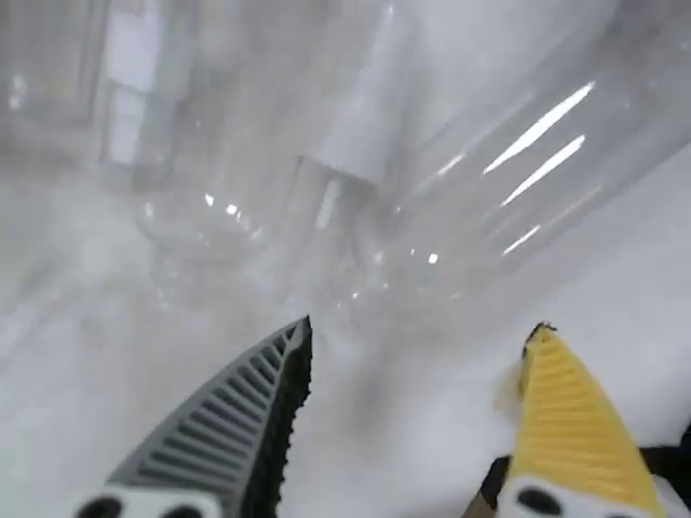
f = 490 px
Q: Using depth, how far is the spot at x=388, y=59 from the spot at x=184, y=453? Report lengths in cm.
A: 12.1 cm
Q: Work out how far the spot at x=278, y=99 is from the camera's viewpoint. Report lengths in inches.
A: 6.2 in
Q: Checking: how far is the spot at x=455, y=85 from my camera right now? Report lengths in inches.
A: 5.9 in
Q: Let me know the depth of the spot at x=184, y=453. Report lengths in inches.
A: 3.4 in
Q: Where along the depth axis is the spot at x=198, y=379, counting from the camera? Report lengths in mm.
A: 185 mm
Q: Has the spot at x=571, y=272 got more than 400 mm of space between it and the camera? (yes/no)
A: No
